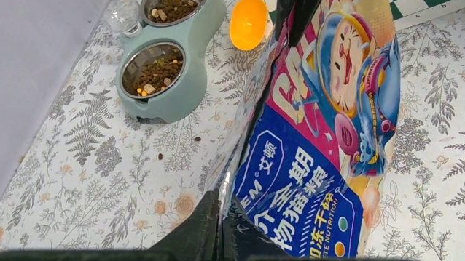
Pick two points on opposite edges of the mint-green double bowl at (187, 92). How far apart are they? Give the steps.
Real span ≈ 16.1 cm
Edge pixels: (120, 38), (204, 60)
Span in pixels = √((204 - 120)² + (60 - 38)²) = 87 px
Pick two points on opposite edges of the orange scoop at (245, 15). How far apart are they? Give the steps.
Real span ≈ 6.0 cm
Edge pixels: (231, 13), (267, 20)
Span in pixels = √((267 - 231)² + (20 - 13)²) = 37 px
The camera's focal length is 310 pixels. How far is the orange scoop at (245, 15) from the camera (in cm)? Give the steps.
Depth = focal length × real span / span in pixels = 310 × 6.0 / 37 = 50.3 cm
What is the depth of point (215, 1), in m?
0.56
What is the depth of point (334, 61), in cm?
22.5
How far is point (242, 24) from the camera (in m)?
0.51
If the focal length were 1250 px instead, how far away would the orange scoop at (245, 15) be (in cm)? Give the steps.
Depth = focal length × real span / span in pixels = 1250 × 6.0 / 37 = 202.7 cm
